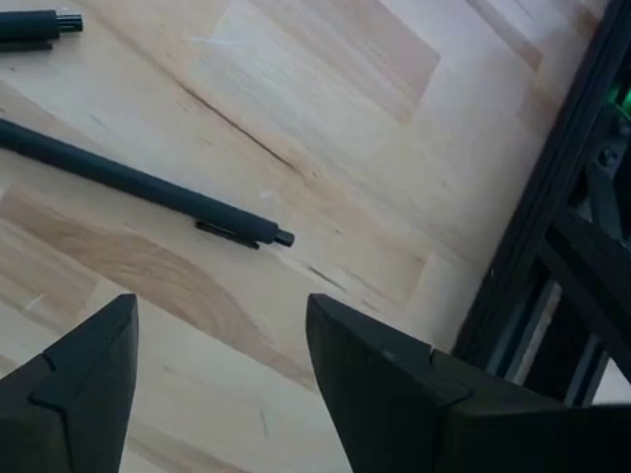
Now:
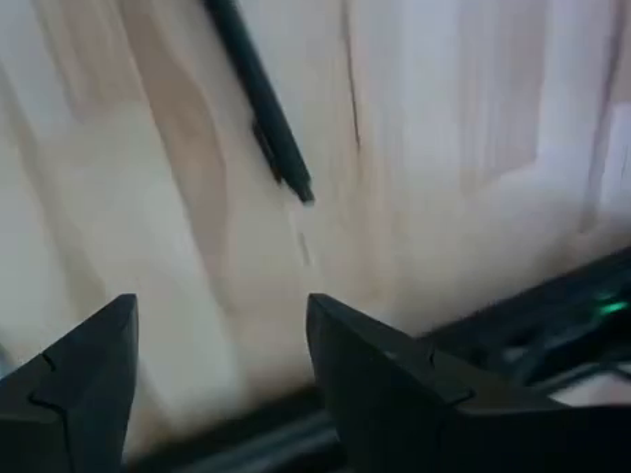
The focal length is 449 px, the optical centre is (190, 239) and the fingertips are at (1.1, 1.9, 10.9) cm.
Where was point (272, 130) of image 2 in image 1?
[214, 215]
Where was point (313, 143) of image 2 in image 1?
[255, 197]
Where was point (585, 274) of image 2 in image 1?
[576, 94]
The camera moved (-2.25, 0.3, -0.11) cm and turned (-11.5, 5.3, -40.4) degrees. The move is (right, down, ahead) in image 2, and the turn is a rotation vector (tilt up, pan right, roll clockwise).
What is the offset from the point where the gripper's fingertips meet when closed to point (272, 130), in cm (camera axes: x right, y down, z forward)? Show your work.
Match in image 1: (214, 215)
Lens distortion: small
Without the rotation = (214, 215) rotated by (11.5, -5.3, 40.4) degrees = (217, 138)
Shift in x = 217 - 272 = -55 px
Pixels from centre = 217 - 190 = 27 px
Depth = (focal length * move right - pixels from centre * move ahead) / shift = (449 * (-2.25) - 27 * (-0.11)) / (-55) = (-1010.25 - (-2.97)) / (-55) = -1007.28 / (-55) = 18.3 cm
Right of the camera = (x - centre x) * depth / focal length = (272 - 190) * 18.3 / 449 = 3.3 cm
Down from the camera = (y - centre y) * depth / focal length = (130 - 239) * 18.3 / 449 = -4.4 cm
From the fingertips = (right, down, depth) - fingertips = (3.3, -4.4, 18.3) - (1.1, 1.9, 10.9) = (2.2, -6.3, 7.4) cm
Is that point where the fingertips would close? no
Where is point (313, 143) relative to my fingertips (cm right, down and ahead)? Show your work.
Match in image 1: (255, 197)
Lens distortion: small
Without the rotation = (255, 197) rotated by (11.5, -5.3, 40.4) degrees = (260, 151)
Shift in x = 260 - 313 = -53 px
Pixels from centre = 260 - 190 = 70 px
Depth = (focal length * move right - pixels from centre * move ahead) / shift = (449 * (-2.25) - 70 * (-0.11)) / (-53) = (-1010.25 - (-7.7)) / (-53) = -1002.55 / (-53) = 18.9 cm
Right of the camera = (x - centre x) * depth / focal length = (313 - 190) * 18.9 / 449 = 5.2 cm
Down from the camera = (y - centre y) * depth / focal length = (143 - 239) * 18.9 / 449 = -4.0 cm
From the fingertips = (right, down, depth) - fingertips = (5.2, -4.0, 18.9) - (1.1, 1.9, 10.9) = (4.1, -5.9, 8.0) cm
Is that point where the fingertips would close? no
